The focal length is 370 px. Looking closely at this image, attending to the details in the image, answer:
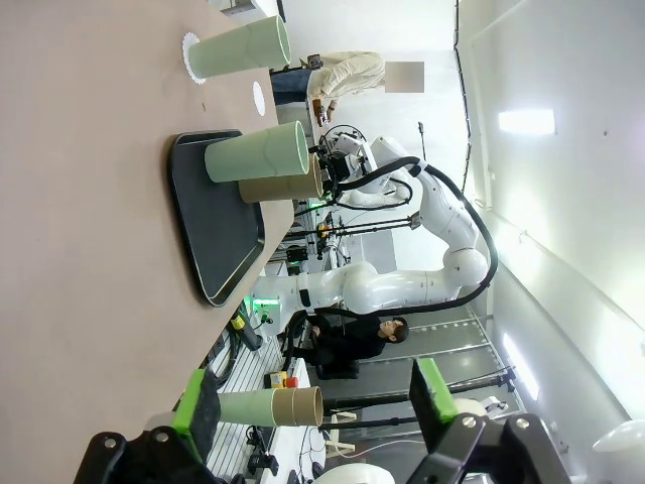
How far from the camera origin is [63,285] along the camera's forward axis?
10.09 inches

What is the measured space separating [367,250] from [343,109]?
1.377m

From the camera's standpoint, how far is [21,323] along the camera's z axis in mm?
204

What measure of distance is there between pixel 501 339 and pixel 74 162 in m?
4.416

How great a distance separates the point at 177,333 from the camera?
431mm

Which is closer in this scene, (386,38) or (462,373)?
(386,38)

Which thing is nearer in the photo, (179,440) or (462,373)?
(179,440)

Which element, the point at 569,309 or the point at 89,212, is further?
the point at 569,309

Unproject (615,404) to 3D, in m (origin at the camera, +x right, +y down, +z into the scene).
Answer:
(2.157, 1.161, 1.840)

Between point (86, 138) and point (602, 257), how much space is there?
2842 mm

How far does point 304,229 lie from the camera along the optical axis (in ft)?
8.269

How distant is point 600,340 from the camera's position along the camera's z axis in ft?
6.811

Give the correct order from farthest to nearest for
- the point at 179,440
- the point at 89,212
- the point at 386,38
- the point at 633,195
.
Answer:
the point at 386,38 → the point at 633,195 → the point at 89,212 → the point at 179,440

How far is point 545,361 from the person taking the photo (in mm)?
2929

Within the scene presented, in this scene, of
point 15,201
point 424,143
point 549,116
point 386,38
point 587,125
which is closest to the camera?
point 15,201

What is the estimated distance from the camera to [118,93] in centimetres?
34.5

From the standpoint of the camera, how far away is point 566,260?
2512 millimetres

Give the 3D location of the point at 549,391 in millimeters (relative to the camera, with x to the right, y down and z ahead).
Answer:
(2203, 1398, 2818)

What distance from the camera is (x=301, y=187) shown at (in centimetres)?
68.6

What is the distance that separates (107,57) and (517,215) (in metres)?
3.680

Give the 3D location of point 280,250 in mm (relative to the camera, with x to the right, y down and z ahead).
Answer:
(-288, 36, 2688)

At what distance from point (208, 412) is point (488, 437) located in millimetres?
97

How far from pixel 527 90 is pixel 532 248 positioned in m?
1.454
